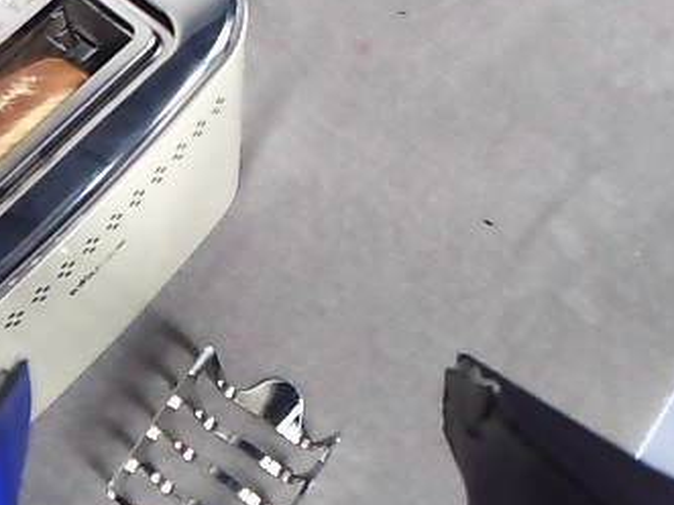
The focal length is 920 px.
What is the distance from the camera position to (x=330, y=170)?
21.28 inches

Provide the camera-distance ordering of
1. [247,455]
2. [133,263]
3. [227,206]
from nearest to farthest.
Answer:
1. [133,263]
2. [247,455]
3. [227,206]

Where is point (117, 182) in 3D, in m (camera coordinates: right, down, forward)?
(-0.081, -0.026, 0.336)

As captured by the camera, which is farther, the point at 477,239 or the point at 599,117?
the point at 599,117

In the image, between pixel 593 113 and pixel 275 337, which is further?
pixel 593 113

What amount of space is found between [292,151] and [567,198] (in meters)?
0.160

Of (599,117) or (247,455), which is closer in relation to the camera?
(247,455)

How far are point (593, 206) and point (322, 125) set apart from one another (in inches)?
6.38

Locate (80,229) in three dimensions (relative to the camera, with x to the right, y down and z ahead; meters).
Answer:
(-0.094, -0.008, 0.333)

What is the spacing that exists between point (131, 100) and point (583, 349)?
29.5 centimetres

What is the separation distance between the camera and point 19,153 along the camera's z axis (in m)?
0.320

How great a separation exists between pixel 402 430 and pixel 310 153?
0.546 feet

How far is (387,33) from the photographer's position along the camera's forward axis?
22.81 inches

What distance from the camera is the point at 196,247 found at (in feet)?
1.684

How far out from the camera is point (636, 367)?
0.517 metres

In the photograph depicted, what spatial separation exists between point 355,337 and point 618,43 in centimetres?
25.5

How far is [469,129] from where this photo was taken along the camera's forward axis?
0.560m

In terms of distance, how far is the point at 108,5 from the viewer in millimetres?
357

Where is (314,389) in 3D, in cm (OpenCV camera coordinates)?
(-1.2, 7.2, 49.2)

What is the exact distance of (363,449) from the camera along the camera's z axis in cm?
48.4

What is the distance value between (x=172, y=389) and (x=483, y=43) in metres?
0.287

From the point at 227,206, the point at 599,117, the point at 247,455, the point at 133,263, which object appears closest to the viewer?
the point at 133,263

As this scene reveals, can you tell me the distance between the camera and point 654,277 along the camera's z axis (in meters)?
0.537
